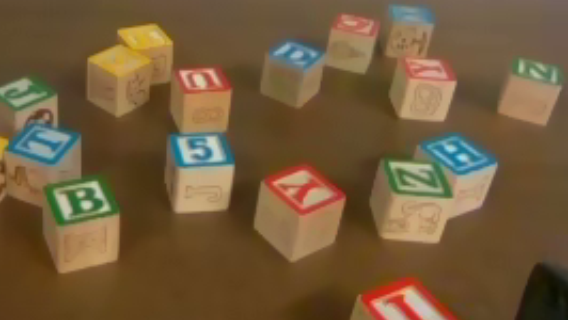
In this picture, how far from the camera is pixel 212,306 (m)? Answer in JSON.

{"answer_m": 0.322}

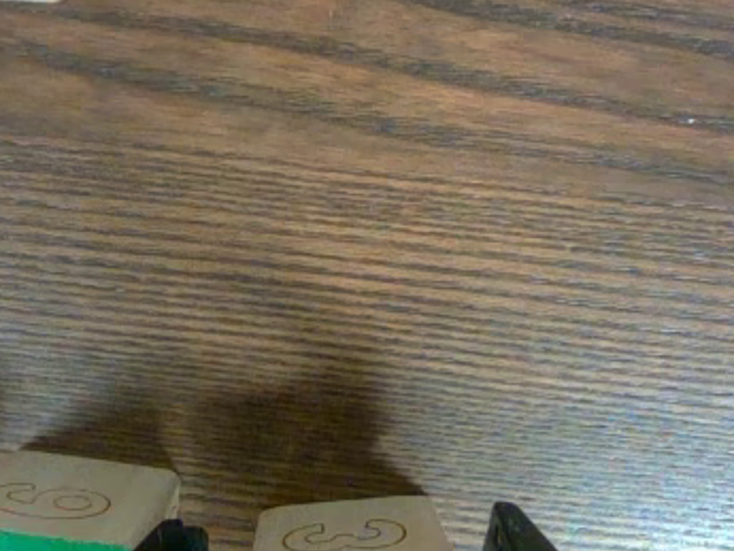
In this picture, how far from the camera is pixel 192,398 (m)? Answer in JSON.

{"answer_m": 0.116}

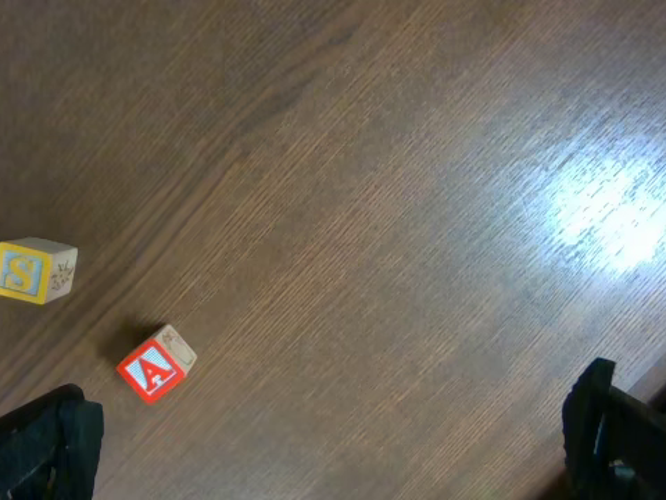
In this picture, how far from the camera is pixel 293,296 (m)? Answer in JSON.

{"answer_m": 0.289}

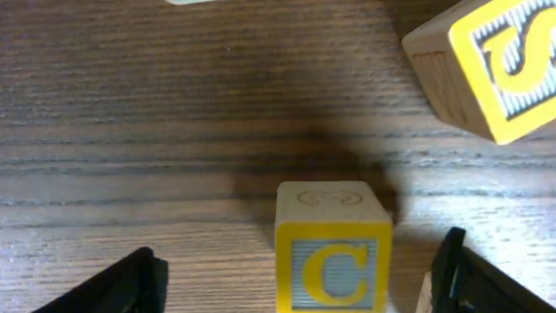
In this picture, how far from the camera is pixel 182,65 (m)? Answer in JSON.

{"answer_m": 0.102}

